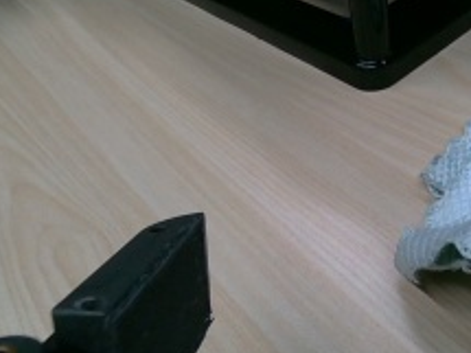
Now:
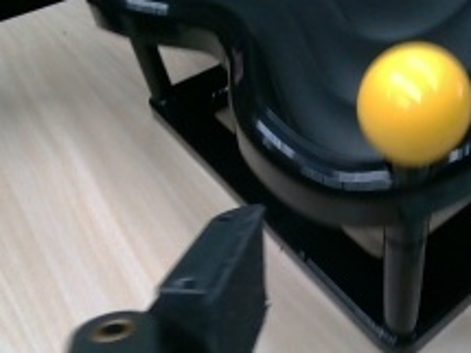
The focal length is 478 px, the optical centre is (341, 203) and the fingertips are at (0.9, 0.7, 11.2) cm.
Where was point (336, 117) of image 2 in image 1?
out of view
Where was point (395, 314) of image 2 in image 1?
[365, 40]
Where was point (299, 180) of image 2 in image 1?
out of view
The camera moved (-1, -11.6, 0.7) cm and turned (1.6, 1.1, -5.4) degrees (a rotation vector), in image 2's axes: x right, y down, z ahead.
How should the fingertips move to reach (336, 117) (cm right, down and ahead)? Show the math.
Same point in image 1: out of view, so can't triangulate
Depth ≈ 18.1 cm
Right of the camera = (x − centre x) × depth ÷ focal length = (336 − 341) × 18.1 ÷ 478 = -0.2 cm
Down from the camera = (y − centre y) × depth ÷ focal length = (117 − 203) × 18.1 ÷ 478 = -3.3 cm
From the fingertips = (right, down, depth) − fingertips = (-0.2, -3.3, 18.1) − (0.9, 0.7, 11.2) = (-1.1, -4.0, 6.9) cm
Would the fingertips close on that exact spot? no
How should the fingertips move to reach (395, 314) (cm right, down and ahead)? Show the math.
Same point in image 1: (365, 40)
Lens distortion: small
Corrected for the turn = (365, 40) rotated by (-1.6, -1.1, 5.4) degrees = (370, 57)
Shift in y = 57 − 314 = -257 px
Pixels from centre = 57 − 203 = -146 px
Depth = (focal length × move down − pixels from centre × move ahead) ÷ shift = (478 × (-11.6) − (-146) × 0.7) ÷ (-257) = (-5544.8 − (-102.2)) ÷ (-257) = -5442.6 ÷ (-257) = 21.2 cm
Right of the camera = (x − centre x) × depth ÷ focal length = (395 − 341) × 21.2 ÷ 478 = 2.4 cm
Down from the camera = (y − centre y) × depth ÷ focal length = (314 − 203) × 21.2 ÷ 478 = 4.9 cm
From the fingertips = (right, down, depth) − fingertips = (2.4, 4.9, 21.2) − (0.9, 0.7, 11.2) = (1.5, 4.2, 10.0) cm
Would the fingertips close on that exact spot? no
